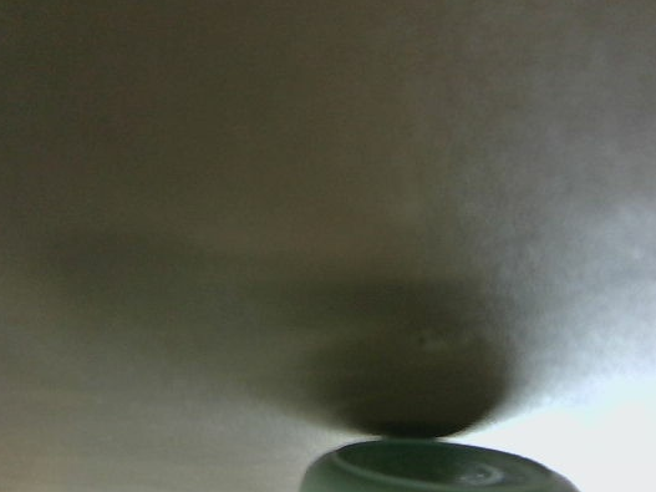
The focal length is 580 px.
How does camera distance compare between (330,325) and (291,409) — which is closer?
(330,325)

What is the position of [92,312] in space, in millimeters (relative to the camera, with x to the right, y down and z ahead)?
(-29, 8, 71)

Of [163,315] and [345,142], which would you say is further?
[163,315]

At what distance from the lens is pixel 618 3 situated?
32 mm

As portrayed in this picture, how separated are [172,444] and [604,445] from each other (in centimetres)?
10.8

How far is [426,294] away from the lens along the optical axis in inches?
2.60

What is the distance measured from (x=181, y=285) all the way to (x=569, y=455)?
0.13 m

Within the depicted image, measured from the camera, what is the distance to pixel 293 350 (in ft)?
0.27

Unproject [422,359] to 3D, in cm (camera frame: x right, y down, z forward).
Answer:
(1.4, 1.7, 8.6)

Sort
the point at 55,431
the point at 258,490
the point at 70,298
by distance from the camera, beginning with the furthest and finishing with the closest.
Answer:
1. the point at 258,490
2. the point at 55,431
3. the point at 70,298

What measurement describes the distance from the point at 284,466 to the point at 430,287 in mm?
129

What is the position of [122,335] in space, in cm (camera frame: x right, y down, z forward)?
(-2.8, 1.2, 7.9)

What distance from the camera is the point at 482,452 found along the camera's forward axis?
12.1 cm

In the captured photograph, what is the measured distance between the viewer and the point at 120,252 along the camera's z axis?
0.06 m

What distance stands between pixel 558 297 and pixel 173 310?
46 millimetres

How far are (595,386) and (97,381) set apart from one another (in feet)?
0.28

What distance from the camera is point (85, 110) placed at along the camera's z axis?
0.04 meters

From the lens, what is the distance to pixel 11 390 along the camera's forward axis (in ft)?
0.34

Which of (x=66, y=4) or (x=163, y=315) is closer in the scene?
(x=66, y=4)

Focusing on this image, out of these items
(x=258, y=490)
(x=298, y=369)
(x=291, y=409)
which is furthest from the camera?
(x=258, y=490)

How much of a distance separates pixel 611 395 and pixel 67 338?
90 millimetres

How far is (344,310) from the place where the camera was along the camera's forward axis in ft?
0.23

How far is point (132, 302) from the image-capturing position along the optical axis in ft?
0.23
